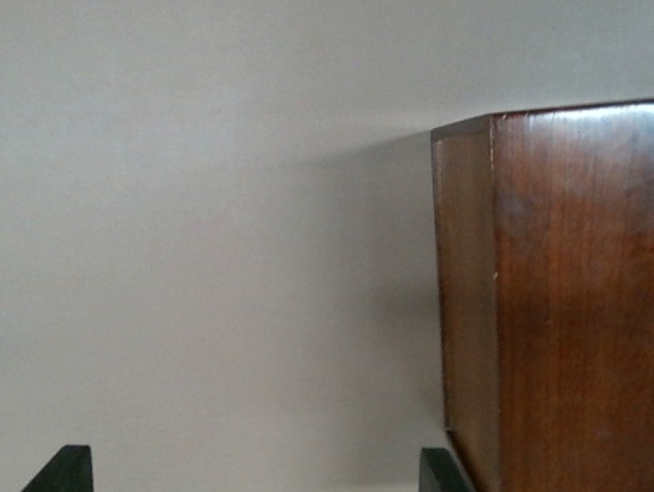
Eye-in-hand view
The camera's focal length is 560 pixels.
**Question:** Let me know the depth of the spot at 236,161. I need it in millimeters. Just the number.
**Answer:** 607

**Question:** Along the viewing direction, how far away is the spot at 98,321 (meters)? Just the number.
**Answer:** 0.631

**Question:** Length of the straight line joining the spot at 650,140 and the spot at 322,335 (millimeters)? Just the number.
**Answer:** 372

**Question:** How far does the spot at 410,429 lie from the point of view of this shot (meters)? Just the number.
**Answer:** 0.651

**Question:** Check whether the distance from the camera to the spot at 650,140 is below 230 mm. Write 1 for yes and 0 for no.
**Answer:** 0

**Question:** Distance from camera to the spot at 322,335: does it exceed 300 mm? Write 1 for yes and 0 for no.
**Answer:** 1

